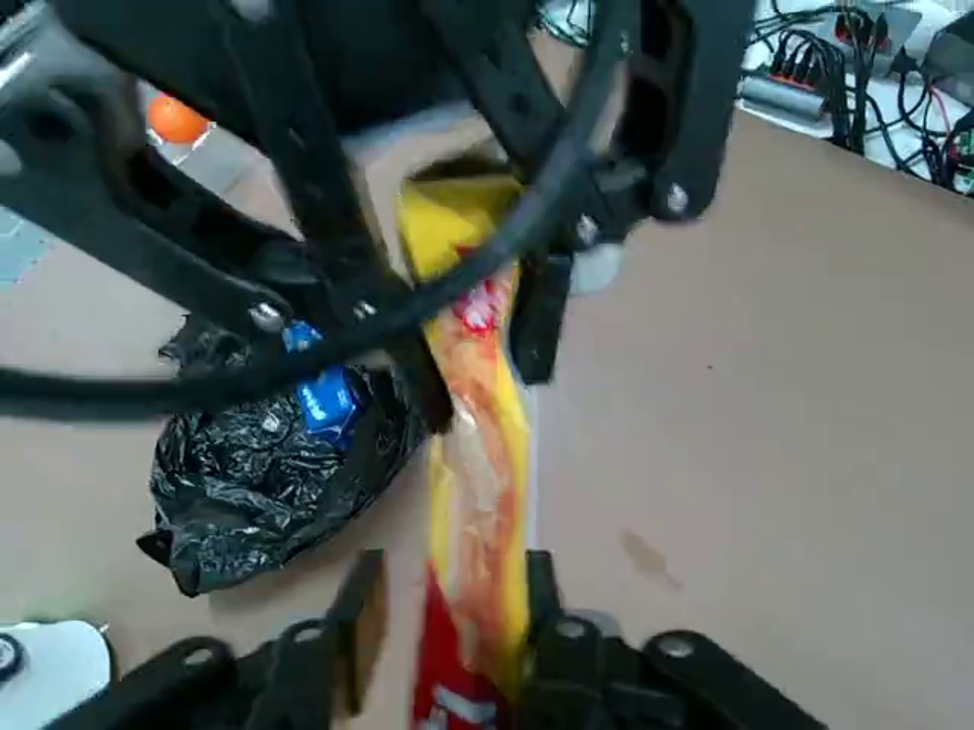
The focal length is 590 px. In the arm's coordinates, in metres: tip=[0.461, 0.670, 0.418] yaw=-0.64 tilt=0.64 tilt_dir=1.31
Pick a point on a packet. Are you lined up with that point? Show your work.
Packet: at (474, 458)
Where the gripper would land if it went straight down: (610, 637)
Offset right in the image ≈ 0.021 m (measured parallel to the ground, though from here the point appears left of the landing spot)
Offset up in the image ≈ 0.013 m
Image right, in the arm's axes = (cos(yaw), sin(yaw)) = (cos(-0.64), sin(-0.64)) = (0.802, -0.597)
Image up, in the arm's axes = (-sin(yaw), cos(yaw)) = (0.597, 0.802)
Move = offset right × image right + offset up × image up = 0.021 × (0.802, -0.597) + 0.013 × (0.597, 0.802) = (0.025, -0.002) m
New position = tip + move = (0.461, 0.670) + (0.025, -0.002) = (0.486, 0.668) m
Distance to move = √(0.025² + (-0.002)²) = 0.025 m
Lined up (within 0.02 m)? 0.025 ≥ 0.02, so no
